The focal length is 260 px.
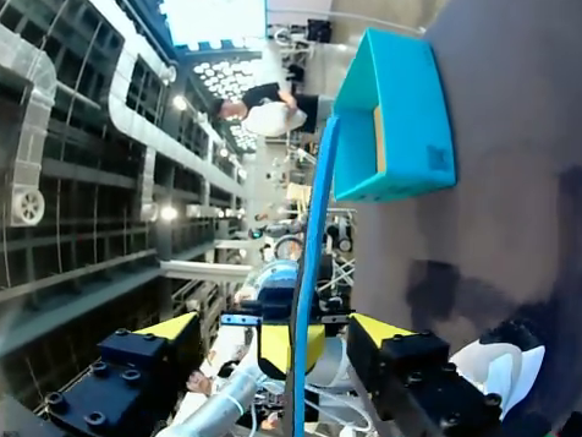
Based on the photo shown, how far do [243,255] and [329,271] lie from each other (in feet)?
14.24

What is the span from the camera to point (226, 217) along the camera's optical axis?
691.6 cm

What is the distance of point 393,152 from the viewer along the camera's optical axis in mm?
361

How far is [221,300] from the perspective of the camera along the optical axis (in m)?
6.74

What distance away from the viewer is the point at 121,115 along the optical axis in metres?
3.71

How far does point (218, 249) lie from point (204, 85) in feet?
15.13

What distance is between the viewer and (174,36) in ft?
4.13

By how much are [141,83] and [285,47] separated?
12.239 feet

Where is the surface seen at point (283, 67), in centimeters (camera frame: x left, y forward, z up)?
(15.6, 595.6, 395.5)

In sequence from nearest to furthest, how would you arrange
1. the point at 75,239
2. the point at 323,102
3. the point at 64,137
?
1. the point at 323,102
2. the point at 64,137
3. the point at 75,239

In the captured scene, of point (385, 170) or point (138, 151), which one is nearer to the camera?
point (385, 170)

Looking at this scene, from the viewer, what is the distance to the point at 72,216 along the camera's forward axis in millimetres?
3204

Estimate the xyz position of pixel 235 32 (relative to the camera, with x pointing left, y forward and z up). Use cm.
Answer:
(34.1, 133.3, 121.6)

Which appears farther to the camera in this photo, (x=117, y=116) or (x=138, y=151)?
(x=138, y=151)

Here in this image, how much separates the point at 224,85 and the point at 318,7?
10.778 feet

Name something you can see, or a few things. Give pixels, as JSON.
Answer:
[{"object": "insole", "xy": [307, 277]}]

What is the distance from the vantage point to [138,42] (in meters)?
3.52

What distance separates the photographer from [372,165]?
0.73m
